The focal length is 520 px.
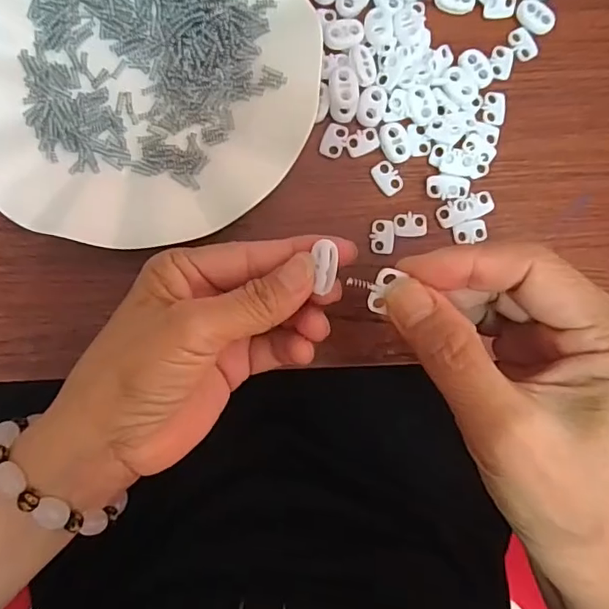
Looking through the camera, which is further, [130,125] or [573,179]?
[573,179]

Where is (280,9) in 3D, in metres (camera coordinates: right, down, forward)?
(-0.013, -0.154, 0.262)

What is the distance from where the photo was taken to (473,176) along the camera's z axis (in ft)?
0.977

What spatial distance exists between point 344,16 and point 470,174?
112 mm

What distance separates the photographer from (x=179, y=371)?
0.192 m

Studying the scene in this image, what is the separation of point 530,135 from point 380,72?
3.72 inches

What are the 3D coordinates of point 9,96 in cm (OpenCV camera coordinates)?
(-14.9, -10.5, 24.2)

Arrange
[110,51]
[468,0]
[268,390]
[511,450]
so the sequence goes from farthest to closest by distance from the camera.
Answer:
[268,390], [468,0], [110,51], [511,450]

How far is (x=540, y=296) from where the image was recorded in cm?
19.0

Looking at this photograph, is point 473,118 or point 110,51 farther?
point 473,118

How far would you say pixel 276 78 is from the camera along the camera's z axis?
26.5 cm

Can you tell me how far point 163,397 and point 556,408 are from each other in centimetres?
13.7

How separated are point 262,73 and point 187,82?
0.131 feet

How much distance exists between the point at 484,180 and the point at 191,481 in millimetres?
289

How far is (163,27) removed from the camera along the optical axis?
0.850 ft

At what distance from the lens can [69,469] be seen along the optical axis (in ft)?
0.637

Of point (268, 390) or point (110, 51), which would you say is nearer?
point (110, 51)

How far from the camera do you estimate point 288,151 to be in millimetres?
260

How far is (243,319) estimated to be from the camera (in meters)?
0.204

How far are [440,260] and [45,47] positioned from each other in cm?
22.6

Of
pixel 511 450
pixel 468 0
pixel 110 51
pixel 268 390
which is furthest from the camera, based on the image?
pixel 268 390

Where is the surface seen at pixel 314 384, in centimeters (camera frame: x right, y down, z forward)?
(0.7, 6.5, 43.2)

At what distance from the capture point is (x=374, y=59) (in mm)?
284
